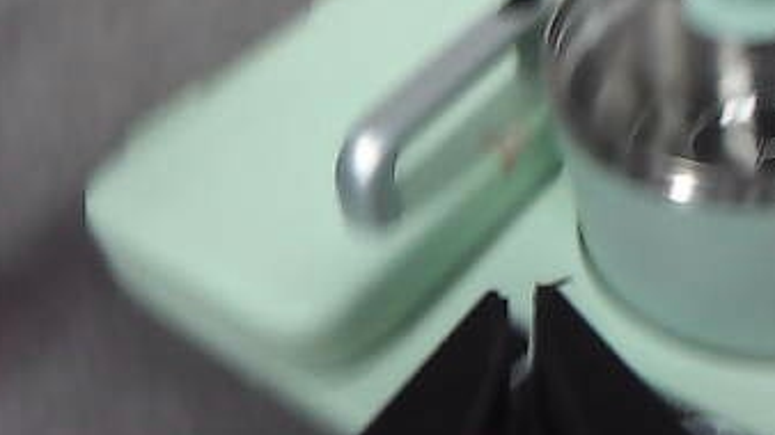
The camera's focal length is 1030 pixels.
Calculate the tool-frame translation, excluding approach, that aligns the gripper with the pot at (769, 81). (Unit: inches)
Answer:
right: 4.0 in / down: 3.1 in
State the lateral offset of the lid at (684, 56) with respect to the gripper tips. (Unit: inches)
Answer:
right: 2.7 in
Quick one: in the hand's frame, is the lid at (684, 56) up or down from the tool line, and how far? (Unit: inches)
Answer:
down: 2.8 in
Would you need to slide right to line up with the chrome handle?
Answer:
no
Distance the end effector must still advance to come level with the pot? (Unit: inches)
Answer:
approx. 11.1 in
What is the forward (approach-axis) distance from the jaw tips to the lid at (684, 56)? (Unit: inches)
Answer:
approx. 11.4 in
